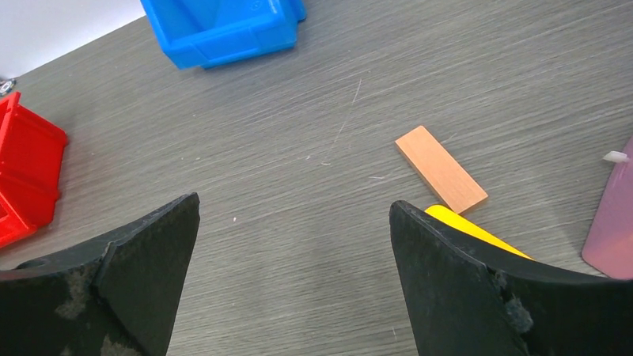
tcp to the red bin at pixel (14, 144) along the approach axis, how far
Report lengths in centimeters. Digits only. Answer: 18.4
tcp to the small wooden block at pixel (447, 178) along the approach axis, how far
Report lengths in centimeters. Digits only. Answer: 6.8
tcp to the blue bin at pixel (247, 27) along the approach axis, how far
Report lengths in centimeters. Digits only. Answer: 25.0
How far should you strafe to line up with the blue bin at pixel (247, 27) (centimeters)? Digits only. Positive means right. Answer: -5.1
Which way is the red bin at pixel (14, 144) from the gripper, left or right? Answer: left
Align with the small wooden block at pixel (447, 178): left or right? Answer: right
